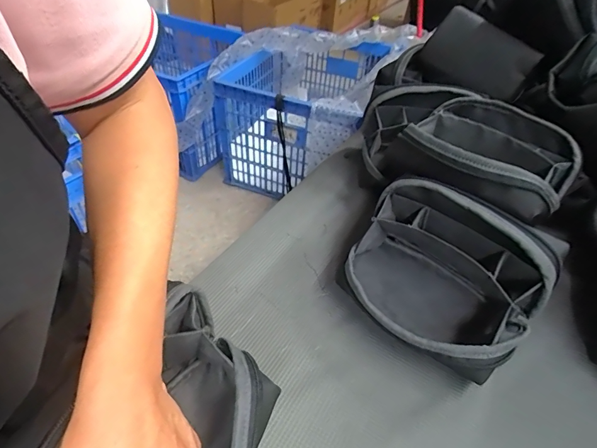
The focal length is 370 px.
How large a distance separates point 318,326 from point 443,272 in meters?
0.135

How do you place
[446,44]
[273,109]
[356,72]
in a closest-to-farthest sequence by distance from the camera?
[446,44], [273,109], [356,72]

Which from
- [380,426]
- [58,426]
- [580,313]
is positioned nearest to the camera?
[58,426]

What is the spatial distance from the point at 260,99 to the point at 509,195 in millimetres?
1421

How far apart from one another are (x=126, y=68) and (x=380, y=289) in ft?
0.977

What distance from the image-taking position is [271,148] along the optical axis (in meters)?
1.734

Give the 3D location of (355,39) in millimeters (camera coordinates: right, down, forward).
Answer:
(361, -1171, 2334)

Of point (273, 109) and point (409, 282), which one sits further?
point (273, 109)

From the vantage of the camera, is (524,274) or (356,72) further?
(356,72)

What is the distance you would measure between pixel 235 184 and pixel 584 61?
1.635 metres

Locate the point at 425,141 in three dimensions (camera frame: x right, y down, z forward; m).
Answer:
(0.128, -0.083, 0.371)

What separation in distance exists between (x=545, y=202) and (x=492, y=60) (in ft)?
1.351

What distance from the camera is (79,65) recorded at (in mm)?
210

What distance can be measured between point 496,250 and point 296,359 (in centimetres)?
20.4

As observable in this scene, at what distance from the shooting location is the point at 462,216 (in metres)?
0.338

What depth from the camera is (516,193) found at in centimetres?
32.9

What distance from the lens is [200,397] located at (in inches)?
11.56

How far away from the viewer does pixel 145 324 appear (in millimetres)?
218

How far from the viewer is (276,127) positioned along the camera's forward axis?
64.66 inches

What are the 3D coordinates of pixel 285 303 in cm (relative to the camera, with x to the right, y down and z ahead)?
(-1.3, 8.3, 38.3)

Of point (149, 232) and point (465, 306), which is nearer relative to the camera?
point (149, 232)

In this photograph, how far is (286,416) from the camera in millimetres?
305

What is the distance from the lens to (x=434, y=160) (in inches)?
14.17
